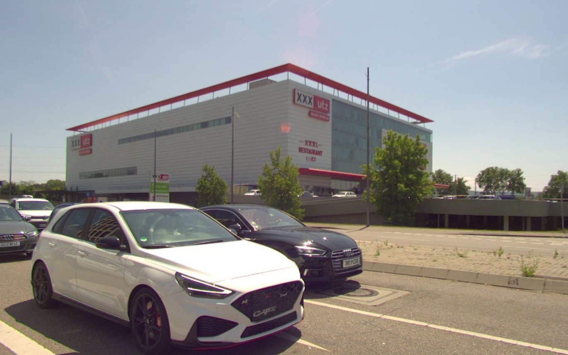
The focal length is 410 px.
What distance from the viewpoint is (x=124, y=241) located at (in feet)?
14.1

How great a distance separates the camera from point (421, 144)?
3401cm

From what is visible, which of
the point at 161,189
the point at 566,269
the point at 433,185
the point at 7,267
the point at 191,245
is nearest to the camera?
the point at 191,245

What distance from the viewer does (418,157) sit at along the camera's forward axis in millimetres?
33619

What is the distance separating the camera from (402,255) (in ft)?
33.8

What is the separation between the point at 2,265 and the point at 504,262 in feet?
37.1

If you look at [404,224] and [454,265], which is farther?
[404,224]

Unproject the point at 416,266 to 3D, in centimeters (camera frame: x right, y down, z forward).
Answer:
(258, 169, 809)

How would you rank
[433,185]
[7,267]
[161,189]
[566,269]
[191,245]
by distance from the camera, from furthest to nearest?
[161,189] → [433,185] → [7,267] → [566,269] → [191,245]

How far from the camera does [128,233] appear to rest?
4392mm

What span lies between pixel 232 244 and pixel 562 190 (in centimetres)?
2693

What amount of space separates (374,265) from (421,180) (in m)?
26.6

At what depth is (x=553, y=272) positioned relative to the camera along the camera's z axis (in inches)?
293

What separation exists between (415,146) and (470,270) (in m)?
27.9

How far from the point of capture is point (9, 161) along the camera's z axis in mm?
59513

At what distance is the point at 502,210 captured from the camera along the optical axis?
112ft

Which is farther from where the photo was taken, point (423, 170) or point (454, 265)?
point (423, 170)

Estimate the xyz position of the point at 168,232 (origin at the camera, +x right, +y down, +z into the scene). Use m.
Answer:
(-1.65, 0.76, 5.82)

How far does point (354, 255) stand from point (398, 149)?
30.0 metres

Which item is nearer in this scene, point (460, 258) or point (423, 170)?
point (460, 258)

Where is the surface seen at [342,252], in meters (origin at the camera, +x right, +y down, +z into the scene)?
(0.96, 1.20, 6.82)

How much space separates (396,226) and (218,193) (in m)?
23.9

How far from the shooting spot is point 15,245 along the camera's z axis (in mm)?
9829
